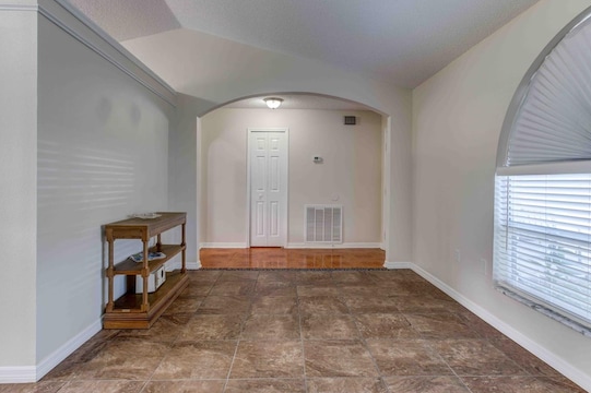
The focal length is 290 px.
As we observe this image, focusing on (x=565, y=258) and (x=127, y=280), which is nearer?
(x=565, y=258)

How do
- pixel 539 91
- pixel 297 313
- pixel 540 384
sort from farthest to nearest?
pixel 297 313
pixel 539 91
pixel 540 384

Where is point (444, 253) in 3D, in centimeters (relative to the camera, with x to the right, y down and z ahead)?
(165, 63, 327)

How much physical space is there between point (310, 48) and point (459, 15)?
65.5 inches

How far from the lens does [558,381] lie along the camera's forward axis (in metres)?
1.81

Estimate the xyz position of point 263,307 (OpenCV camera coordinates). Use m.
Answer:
(-0.31, 1.06, 2.82)

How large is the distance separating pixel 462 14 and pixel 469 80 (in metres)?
0.66

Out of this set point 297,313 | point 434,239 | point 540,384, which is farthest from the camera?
point 434,239

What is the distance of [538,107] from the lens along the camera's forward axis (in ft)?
6.95

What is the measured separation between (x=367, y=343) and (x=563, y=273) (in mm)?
1367

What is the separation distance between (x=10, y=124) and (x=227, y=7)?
7.43ft

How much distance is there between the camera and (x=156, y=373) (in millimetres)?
1844

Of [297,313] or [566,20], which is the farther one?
[297,313]

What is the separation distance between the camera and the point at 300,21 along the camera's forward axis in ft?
9.71

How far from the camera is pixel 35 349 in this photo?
5.76 ft

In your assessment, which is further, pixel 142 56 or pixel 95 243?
pixel 142 56

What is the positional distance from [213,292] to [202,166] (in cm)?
269

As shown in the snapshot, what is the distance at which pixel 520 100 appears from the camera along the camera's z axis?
7.30ft

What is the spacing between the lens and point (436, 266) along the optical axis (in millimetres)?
3441

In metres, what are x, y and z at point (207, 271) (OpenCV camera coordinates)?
(-1.18, 0.99, 3.90)

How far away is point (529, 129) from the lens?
7.18 ft

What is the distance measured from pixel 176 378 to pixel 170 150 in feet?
9.27

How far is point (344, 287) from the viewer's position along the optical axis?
3.36 metres
